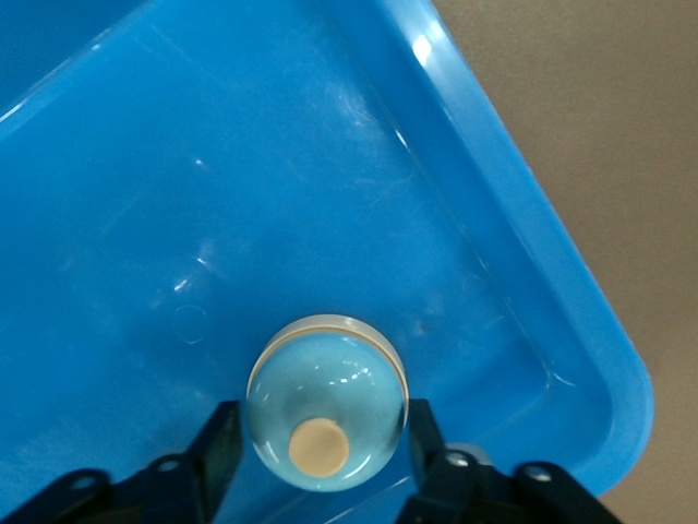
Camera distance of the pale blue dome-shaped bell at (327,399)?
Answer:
Its depth is about 13.8 centimetres.
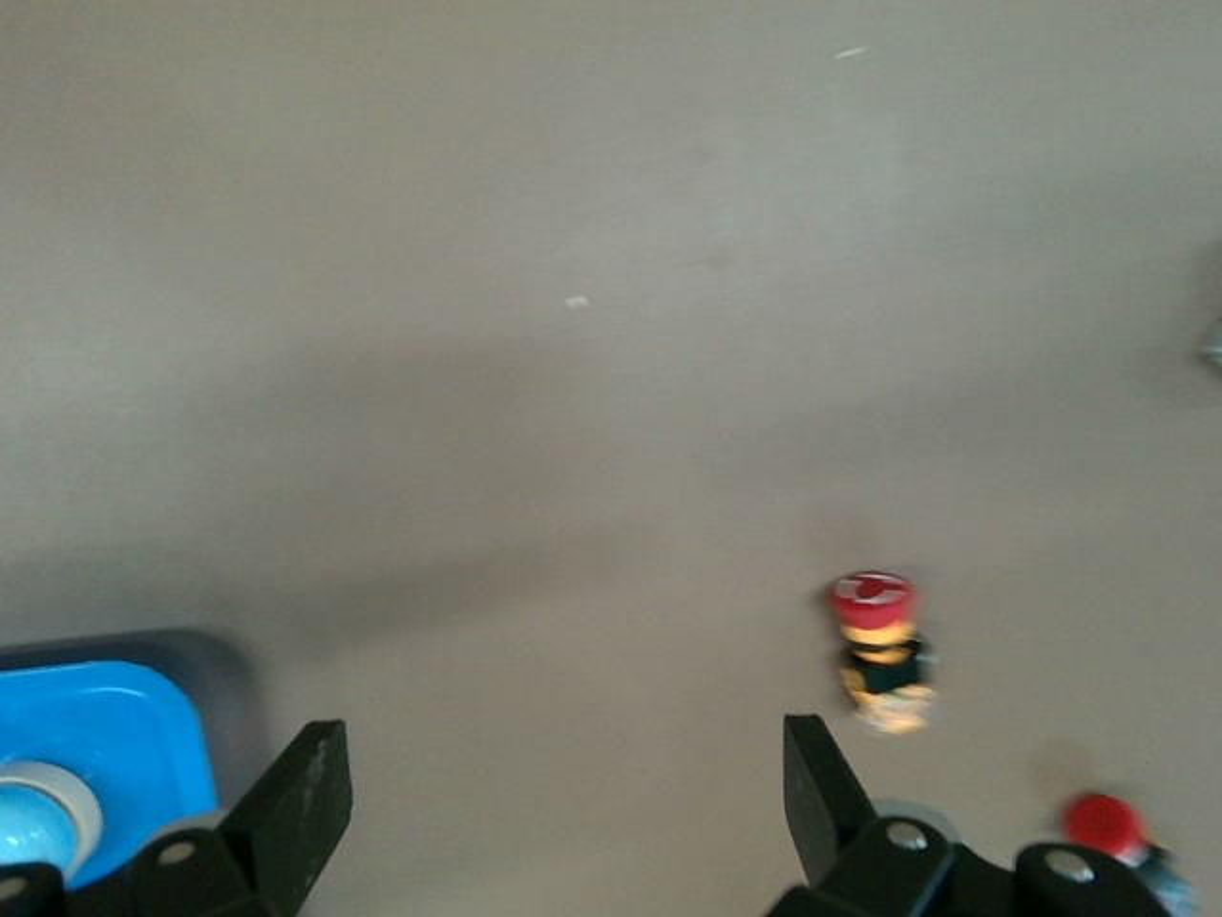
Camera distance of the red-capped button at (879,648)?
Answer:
Its depth is about 36.7 centimetres.
